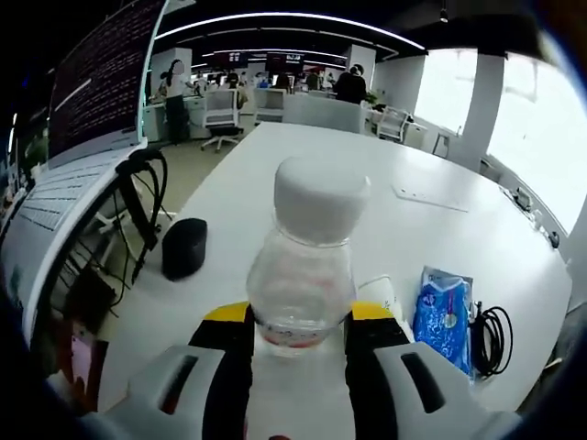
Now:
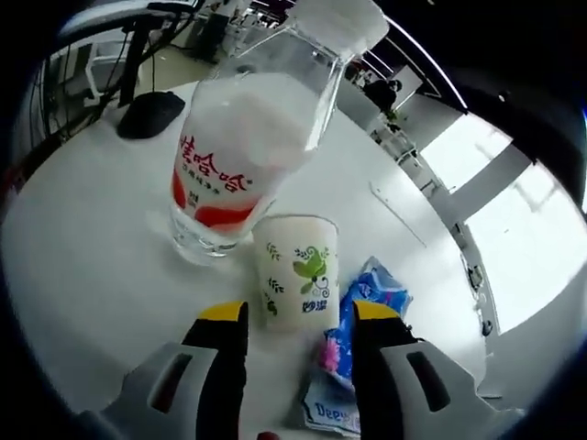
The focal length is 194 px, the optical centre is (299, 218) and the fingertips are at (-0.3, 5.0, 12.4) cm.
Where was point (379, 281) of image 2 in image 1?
[438, 286]
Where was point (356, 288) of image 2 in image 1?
[422, 302]
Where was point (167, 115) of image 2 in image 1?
[199, 243]
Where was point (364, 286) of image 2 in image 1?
[428, 297]
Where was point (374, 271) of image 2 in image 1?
[432, 280]
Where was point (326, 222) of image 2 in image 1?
[378, 282]
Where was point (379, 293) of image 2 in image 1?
[441, 295]
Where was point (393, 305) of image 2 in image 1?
[456, 300]
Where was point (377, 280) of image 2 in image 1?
[437, 286]
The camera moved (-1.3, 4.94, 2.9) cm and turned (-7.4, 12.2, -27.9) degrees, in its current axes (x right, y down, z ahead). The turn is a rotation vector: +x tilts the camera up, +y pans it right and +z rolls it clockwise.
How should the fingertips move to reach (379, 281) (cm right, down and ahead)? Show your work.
Same point in image 1: (438, 286)
Lens distortion: too large to triangulate
Depth ~ 20.4 cm
Right of the camera ~ 9.3 cm
Down from the camera ~ 7.4 cm
Offset = (right, down, depth) - fingertips = (9.3, 7.4, 20.4) - (-0.3, 5.0, 12.4) = (9.6, 2.4, 8.0) cm
Between the fingers? no
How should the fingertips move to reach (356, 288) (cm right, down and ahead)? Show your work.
Same point in image 1: (422, 302)
Lens distortion: too large to triangulate
Depth ~ 19.0 cm
Right of the camera ~ 6.0 cm
Down from the camera ~ 7.4 cm
Offset = (right, down, depth) - fingertips = (6.0, 7.4, 19.0) - (-0.3, 5.0, 12.4) = (6.3, 2.4, 6.6) cm
Between the fingers? no
